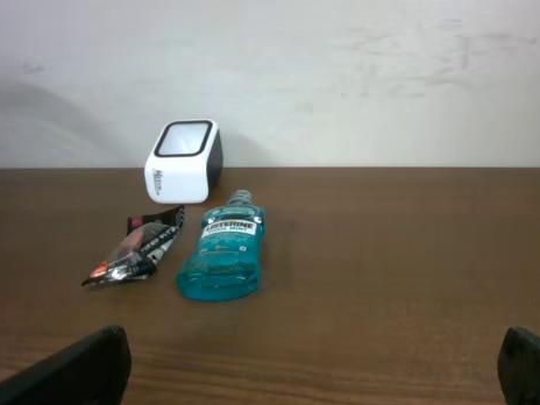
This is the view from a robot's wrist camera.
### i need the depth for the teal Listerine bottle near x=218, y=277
Approximately 350 millimetres.

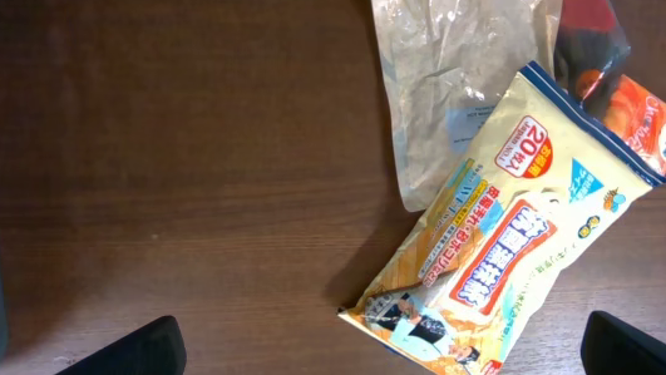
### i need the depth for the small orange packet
Approximately 310 millimetres.

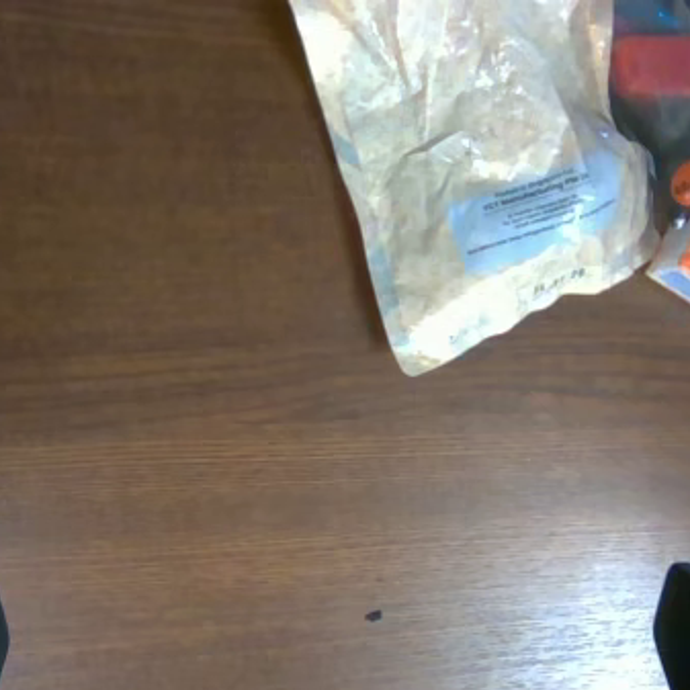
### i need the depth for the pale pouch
Approximately 285 millimetres.

